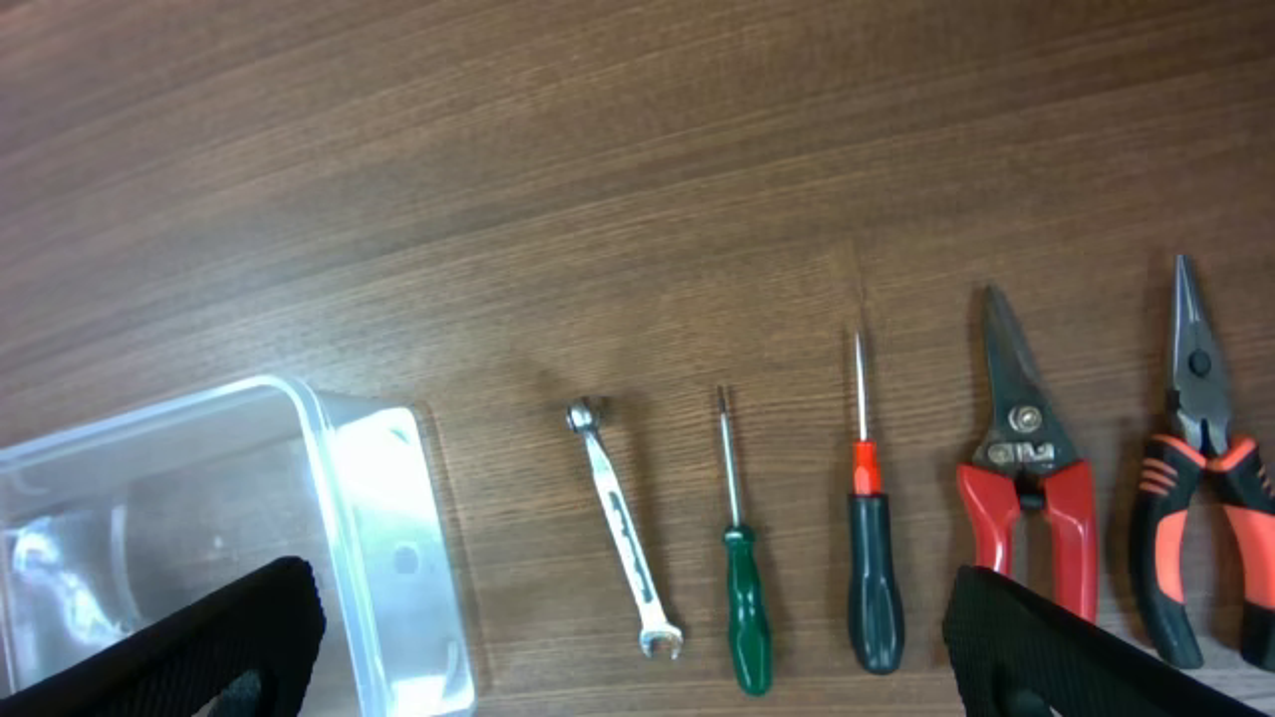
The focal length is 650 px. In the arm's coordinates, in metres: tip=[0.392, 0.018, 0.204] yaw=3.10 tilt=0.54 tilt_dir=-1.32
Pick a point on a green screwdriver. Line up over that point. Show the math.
Green screwdriver: at (750, 626)
Where the gripper would land: (710, 467)
Gap right in the image ≈ 0.019 m
Gap up in the image ≈ -0.067 m
Image right, in the arm's axes = (cos(yaw), sin(yaw)) = (cos(3.10), sin(3.10)) = (-0.999, 0.042)
Image up, in the arm's axes = (-sin(yaw), cos(yaw)) = (-0.042, -0.999)
Move = gap right · image right + gap up · image up = 0.019 · (-0.999, 0.042) + (-0.067) · (-0.042, -0.999) = (-0.016, 0.068) m
New position = tip + move = (0.392, 0.018) + (-0.016, 0.068) = (0.376, 0.086) m
Length of the move = √((-0.016)² + 0.068²) = 0.070 m
Lined up before moving (within 0.02 m)? 0.070 ≥ 0.02, so no
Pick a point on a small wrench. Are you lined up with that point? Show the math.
Small wrench: at (662, 630)
Where the gripper would land: (710, 467)
Gap right in the image ≈ -0.022 m
Gap up in the image ≈ -0.075 m
Image right, in the arm's axes = (cos(yaw), sin(yaw)) = (cos(3.10), sin(3.10)) = (-0.999, 0.042)
Image up, in the arm's axes = (-sin(yaw), cos(yaw)) = (-0.042, -0.999)
Move = gap right · image right + gap up · image up = -0.022 · (-0.999, 0.042) + (-0.075) · (-0.042, -0.999) = (0.025, 0.074) m
New position = tip + move = (0.392, 0.018) + (0.025, 0.074) = (0.417, 0.092) m
Length of the move = √(0.025² + 0.074²) = 0.078 m
Lined up (within 0.02 m)? 0.078 ≥ 0.02, so no
